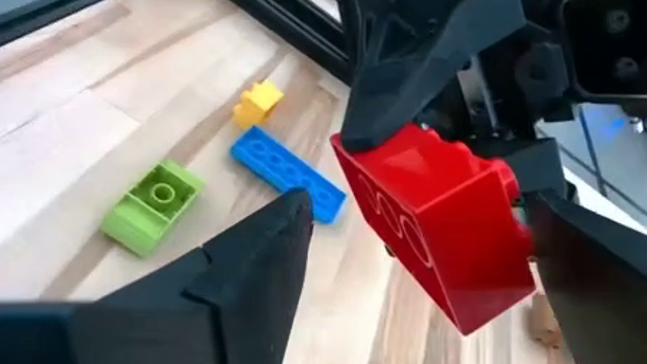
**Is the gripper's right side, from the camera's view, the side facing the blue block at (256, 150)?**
No

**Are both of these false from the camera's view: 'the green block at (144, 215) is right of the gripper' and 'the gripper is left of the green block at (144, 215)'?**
Yes

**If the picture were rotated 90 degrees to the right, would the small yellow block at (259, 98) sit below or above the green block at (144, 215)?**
Below

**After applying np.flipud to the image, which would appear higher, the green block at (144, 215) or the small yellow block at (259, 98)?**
The green block

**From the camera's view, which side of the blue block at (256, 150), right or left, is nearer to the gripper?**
Right

